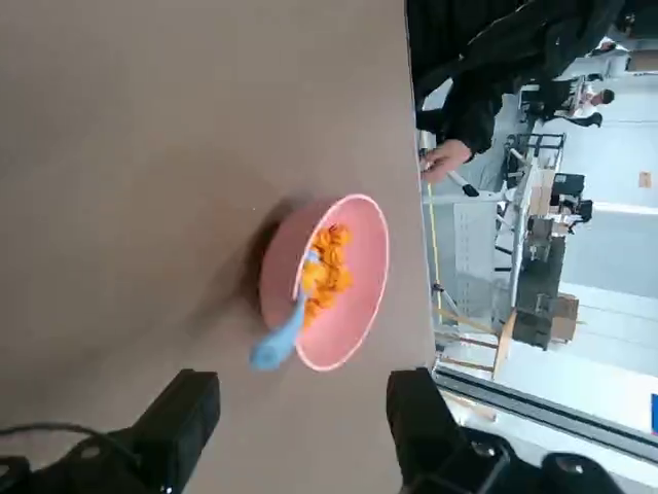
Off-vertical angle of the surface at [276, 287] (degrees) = 20
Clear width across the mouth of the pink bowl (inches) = 5.0
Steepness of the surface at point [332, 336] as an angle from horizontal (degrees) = 69
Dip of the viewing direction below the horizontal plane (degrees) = 31
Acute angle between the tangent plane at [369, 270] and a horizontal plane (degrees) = 75
